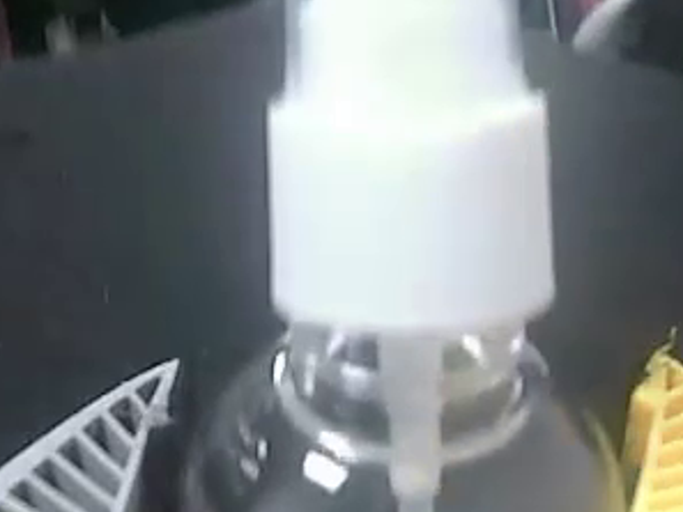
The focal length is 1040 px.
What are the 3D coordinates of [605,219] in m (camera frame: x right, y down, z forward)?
(0.082, -0.012, 0.328)

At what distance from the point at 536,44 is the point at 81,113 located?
0.206 m

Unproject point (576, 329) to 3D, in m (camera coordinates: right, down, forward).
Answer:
(0.060, 0.019, 0.274)

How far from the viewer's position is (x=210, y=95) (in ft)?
1.358

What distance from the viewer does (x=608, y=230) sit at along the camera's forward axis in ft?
1.052

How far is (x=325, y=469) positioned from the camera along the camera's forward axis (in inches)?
3.75

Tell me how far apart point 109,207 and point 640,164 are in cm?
18.1

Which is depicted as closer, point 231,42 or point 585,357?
point 585,357

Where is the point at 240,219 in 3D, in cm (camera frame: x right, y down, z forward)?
(-3.2, -1.2, 33.4)

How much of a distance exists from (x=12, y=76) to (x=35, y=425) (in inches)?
8.61

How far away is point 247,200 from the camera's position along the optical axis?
0.342m

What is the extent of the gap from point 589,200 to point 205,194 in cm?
12.5

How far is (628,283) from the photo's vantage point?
29.3 cm

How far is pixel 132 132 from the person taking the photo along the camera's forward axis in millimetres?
381

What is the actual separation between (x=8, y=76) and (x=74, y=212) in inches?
4.65

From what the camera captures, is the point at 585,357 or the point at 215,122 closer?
the point at 585,357

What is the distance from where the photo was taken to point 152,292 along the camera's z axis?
0.292 meters

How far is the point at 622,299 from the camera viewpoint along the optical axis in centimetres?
28.6

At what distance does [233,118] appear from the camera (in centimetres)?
39.8

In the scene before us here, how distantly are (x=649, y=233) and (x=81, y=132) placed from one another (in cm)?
20.0
